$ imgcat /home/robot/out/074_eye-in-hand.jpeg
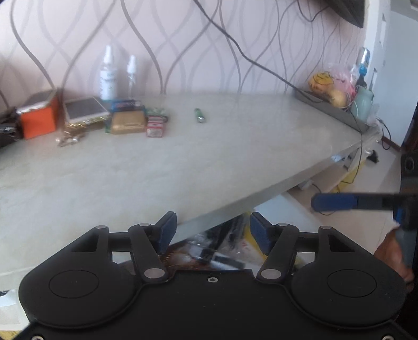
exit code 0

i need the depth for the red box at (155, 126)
0.280 metres
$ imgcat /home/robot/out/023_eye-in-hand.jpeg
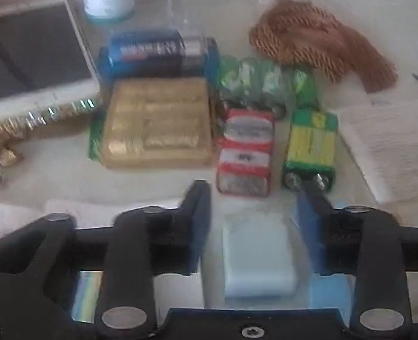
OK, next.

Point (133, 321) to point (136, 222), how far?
0.038 metres
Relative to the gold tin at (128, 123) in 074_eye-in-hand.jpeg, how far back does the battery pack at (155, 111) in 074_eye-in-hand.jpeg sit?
0.053 metres
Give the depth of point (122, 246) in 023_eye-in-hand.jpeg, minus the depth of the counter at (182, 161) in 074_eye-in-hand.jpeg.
-0.151 metres
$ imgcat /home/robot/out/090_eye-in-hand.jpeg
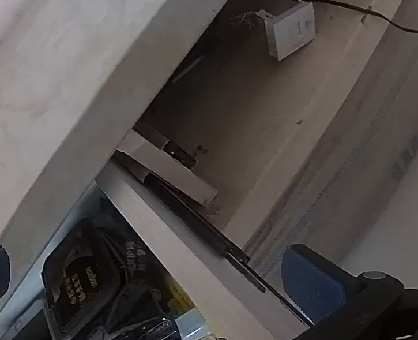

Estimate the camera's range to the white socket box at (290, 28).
0.324 metres
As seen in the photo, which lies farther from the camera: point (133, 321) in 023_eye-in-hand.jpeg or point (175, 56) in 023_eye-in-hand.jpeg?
point (175, 56) in 023_eye-in-hand.jpeg
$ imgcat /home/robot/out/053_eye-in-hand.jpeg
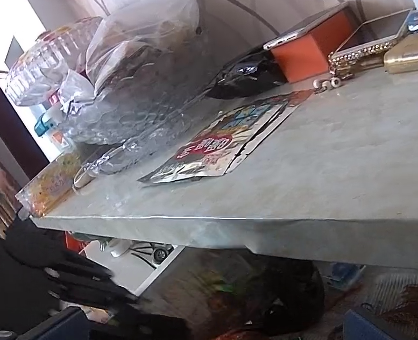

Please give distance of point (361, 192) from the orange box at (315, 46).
0.285 metres
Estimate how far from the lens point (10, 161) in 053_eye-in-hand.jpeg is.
2.345 metres
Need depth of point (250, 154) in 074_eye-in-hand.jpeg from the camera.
0.283 metres
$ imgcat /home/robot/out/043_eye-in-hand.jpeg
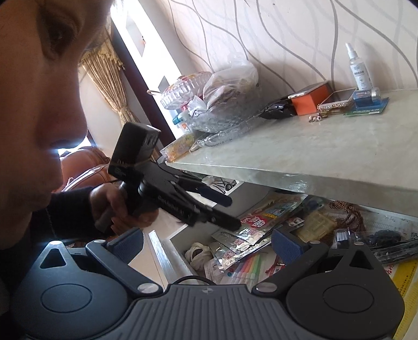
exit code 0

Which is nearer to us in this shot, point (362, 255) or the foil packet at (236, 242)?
point (362, 255)
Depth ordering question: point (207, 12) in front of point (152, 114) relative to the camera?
yes
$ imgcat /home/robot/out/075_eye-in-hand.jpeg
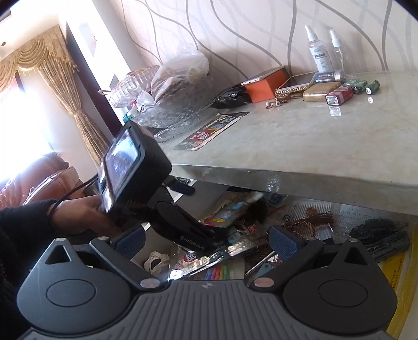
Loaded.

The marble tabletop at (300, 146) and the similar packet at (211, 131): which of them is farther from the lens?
the similar packet
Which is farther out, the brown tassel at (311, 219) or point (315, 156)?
the brown tassel at (311, 219)
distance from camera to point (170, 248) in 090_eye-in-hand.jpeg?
0.212 metres
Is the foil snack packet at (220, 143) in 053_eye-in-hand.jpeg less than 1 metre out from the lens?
yes
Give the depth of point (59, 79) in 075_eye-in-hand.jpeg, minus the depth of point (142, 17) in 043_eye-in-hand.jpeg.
0.741 metres
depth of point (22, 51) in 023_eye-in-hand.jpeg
0.265 metres
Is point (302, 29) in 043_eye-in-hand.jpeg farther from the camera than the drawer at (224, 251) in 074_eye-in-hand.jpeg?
yes
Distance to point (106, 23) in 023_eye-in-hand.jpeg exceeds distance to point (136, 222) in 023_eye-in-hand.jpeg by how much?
0.203 metres
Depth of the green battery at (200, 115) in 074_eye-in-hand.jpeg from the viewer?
0.369 metres
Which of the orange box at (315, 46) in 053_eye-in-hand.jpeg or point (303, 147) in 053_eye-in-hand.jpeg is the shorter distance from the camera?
point (303, 147) in 053_eye-in-hand.jpeg
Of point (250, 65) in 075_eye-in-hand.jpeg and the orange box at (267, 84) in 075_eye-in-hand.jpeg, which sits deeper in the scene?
point (250, 65) in 075_eye-in-hand.jpeg
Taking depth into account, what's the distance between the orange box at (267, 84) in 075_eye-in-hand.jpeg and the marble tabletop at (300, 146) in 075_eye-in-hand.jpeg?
0.264 metres
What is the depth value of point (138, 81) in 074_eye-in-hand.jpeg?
0.413 metres
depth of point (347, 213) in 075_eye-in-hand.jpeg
0.220 metres
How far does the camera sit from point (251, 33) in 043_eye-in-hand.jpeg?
0.568 metres
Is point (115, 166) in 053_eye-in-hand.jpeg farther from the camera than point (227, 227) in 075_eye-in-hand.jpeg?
yes
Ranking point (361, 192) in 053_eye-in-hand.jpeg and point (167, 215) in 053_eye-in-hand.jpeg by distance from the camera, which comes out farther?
point (167, 215) in 053_eye-in-hand.jpeg
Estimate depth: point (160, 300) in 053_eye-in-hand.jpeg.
0.360 metres
